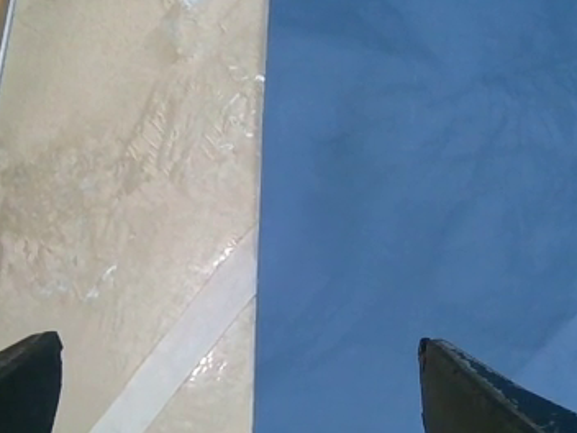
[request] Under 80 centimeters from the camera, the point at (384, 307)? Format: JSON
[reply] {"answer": true}
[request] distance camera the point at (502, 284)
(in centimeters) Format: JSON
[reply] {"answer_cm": 33.6}
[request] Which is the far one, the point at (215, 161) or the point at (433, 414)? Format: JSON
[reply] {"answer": "point at (215, 161)"}
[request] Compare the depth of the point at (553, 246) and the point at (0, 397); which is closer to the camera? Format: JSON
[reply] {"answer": "point at (0, 397)"}
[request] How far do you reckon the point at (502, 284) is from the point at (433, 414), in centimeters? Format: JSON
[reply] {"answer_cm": 21.9}
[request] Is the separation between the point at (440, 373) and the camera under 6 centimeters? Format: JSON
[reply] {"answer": false}
